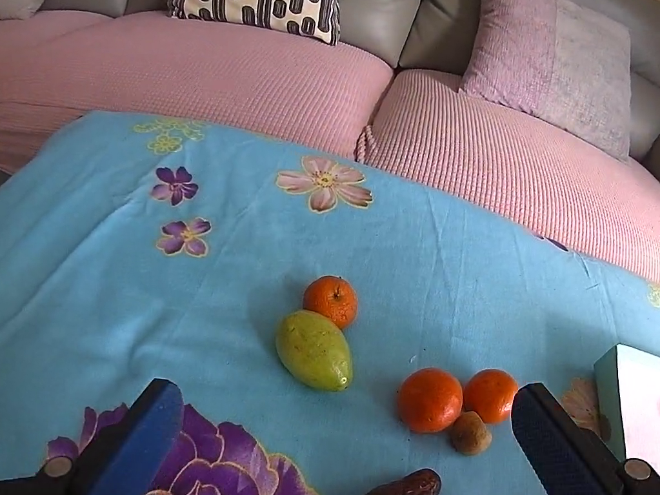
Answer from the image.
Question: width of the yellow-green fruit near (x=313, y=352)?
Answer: Around 3.7 cm.

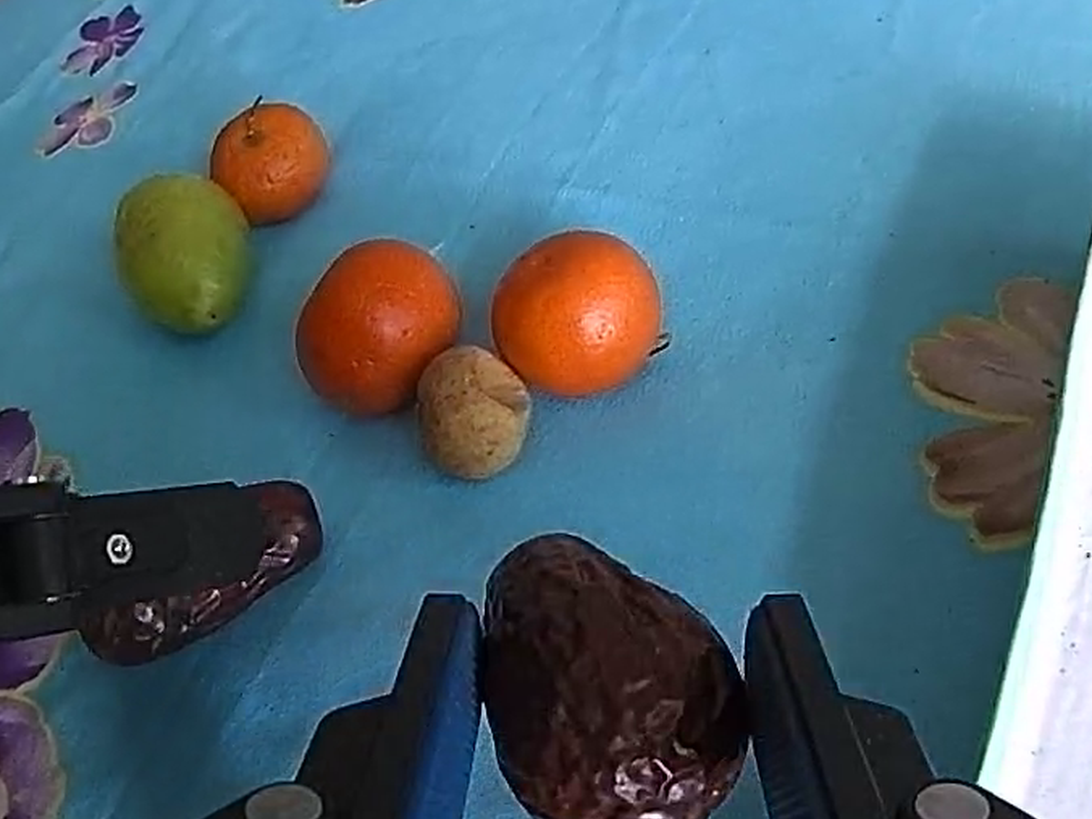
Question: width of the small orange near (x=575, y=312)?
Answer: Around 3.5 cm.

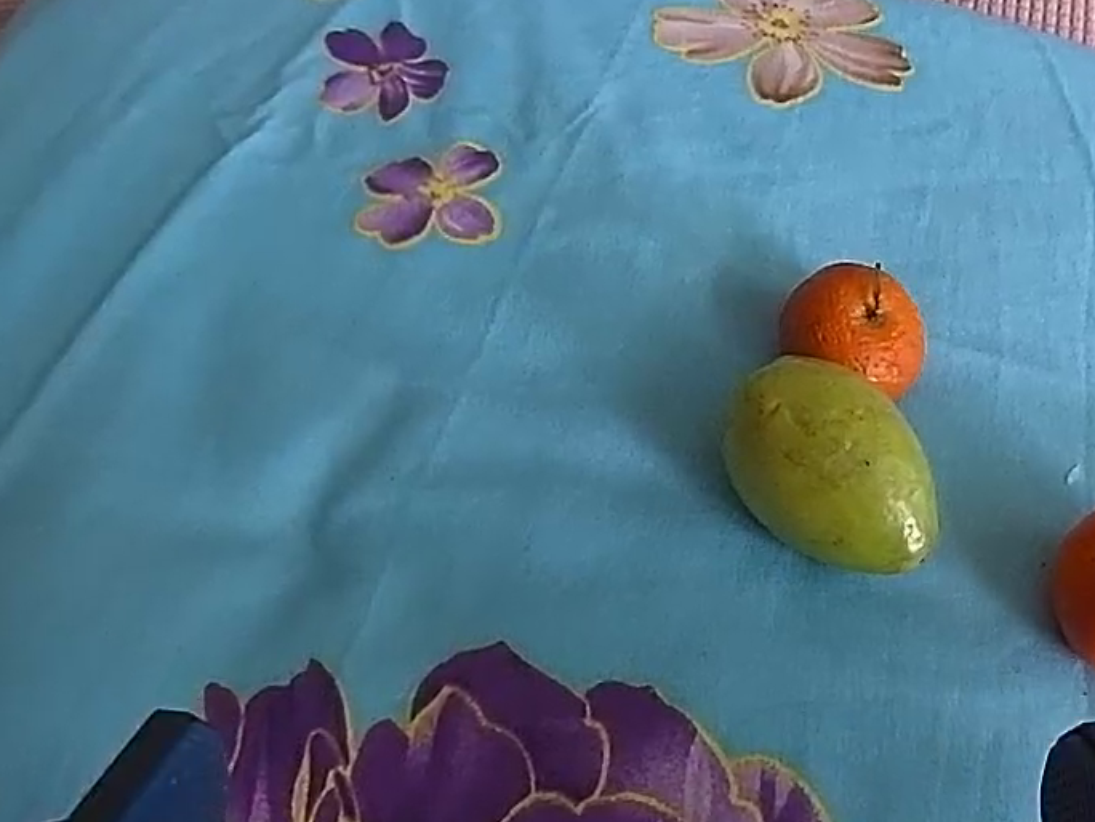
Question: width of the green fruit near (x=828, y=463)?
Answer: Around 3.7 cm.

